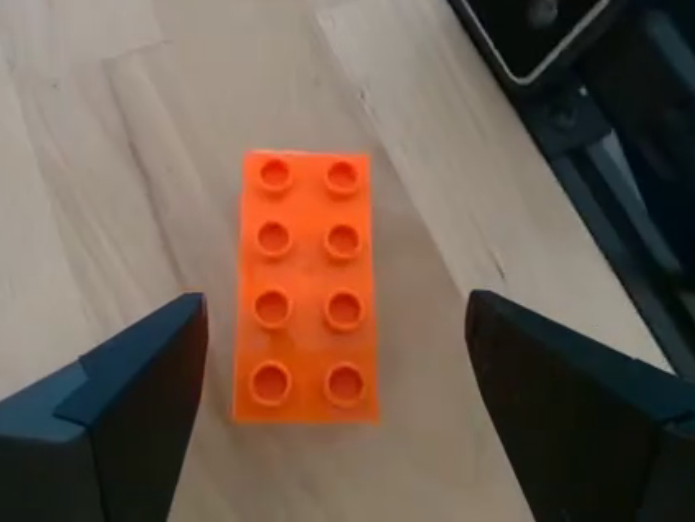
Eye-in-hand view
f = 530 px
The overall length of the orange eight-stud block works out to 6.2 cm.
The true width of the orange eight-stud block is 3.1 cm.
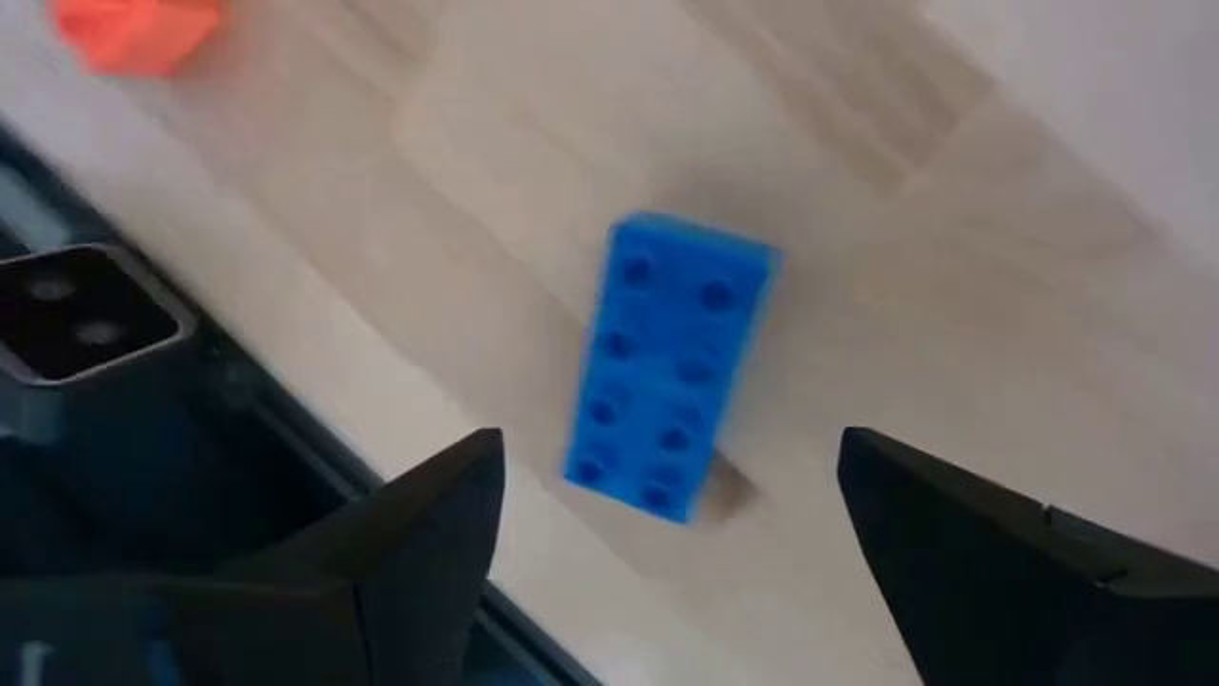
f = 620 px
The overall length of the blue block works out to 6.3 cm.
The true width of the blue block is 3.0 cm.
